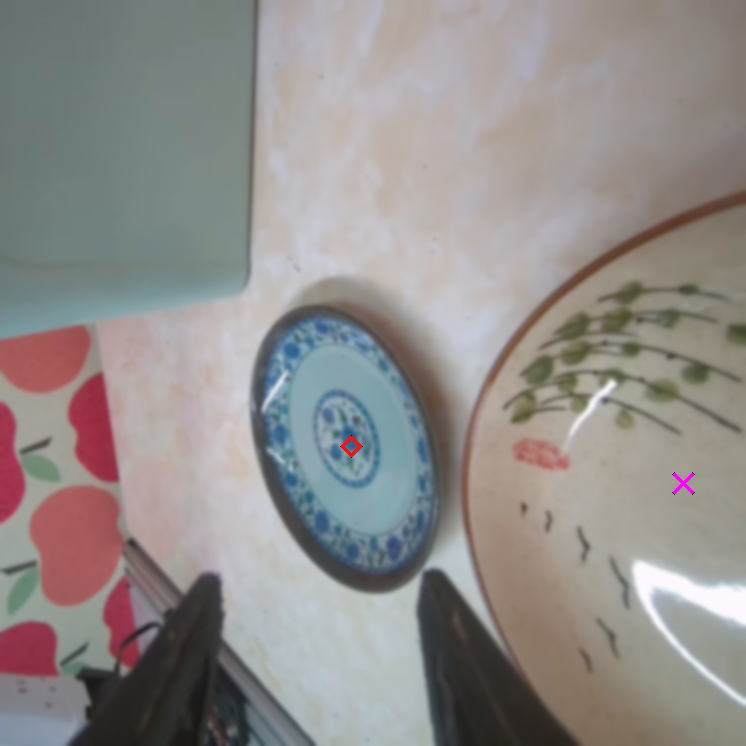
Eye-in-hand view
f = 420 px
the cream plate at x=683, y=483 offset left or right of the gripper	right 11 cm
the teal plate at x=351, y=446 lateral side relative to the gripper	right
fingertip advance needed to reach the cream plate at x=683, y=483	4 cm
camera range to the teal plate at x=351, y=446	24 cm
